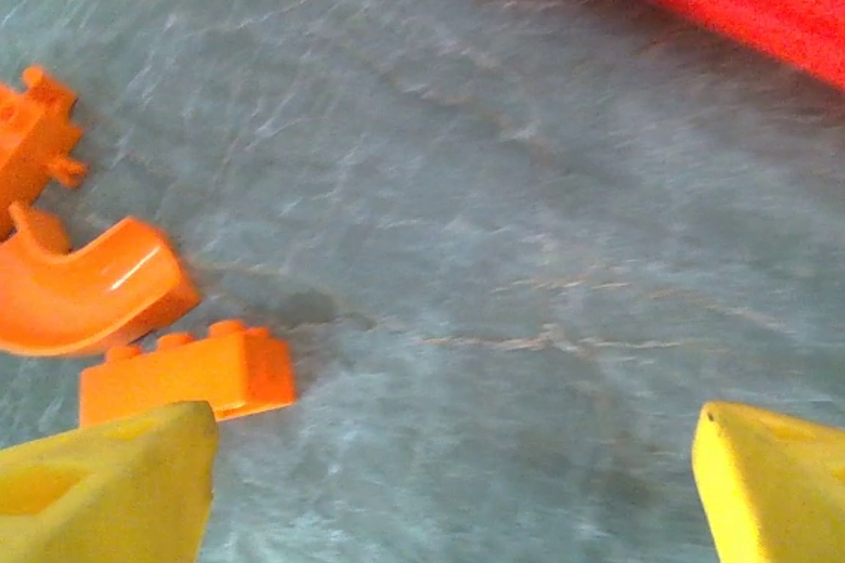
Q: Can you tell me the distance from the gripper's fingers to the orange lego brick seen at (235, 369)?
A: 3.3 in
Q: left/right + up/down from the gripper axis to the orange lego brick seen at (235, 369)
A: left: 2.3 in, down: 1.3 in
